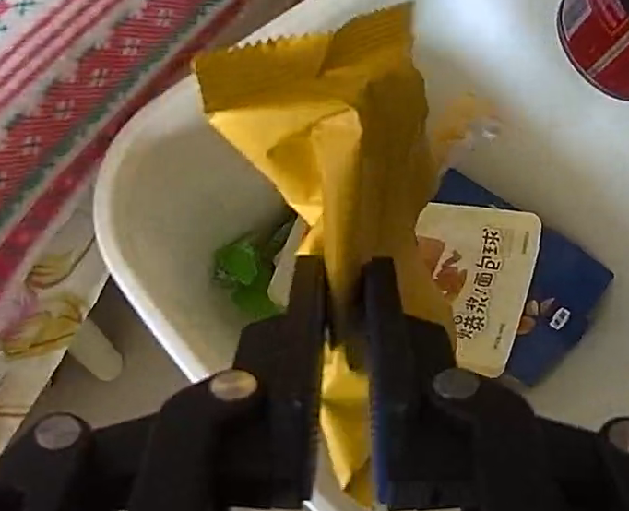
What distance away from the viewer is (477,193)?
0.373m

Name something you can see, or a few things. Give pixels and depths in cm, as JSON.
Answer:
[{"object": "crumpled yellow wrapper", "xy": [317, 116], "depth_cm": 10.0}, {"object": "green wrapper", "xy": [242, 267], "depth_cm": 34.1}]

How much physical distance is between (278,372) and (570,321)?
282mm

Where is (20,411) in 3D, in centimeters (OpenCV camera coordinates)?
(-11.4, 6.6, 19.7)

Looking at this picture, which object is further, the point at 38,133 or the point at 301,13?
the point at 301,13

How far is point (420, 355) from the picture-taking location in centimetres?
9.3

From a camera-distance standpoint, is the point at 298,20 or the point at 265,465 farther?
the point at 298,20

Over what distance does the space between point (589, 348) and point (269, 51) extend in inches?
11.23

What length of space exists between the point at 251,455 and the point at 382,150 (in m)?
0.064

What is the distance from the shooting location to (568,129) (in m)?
0.277

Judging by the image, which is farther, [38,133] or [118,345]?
[118,345]

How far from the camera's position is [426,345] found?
3.77 inches

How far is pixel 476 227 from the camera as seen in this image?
0.319 m

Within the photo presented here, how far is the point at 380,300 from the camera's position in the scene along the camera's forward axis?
10.2 centimetres

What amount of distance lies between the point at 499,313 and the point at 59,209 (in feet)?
0.771

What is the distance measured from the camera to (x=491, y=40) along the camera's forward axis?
0.273 m

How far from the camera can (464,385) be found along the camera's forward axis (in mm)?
81

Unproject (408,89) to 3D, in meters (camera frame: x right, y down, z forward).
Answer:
(0.020, -0.035, 0.114)
